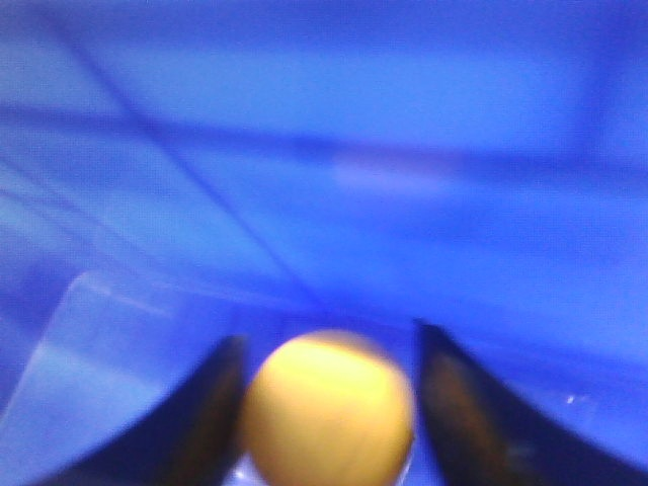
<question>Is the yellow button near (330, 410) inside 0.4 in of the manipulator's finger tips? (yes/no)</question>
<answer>no</answer>
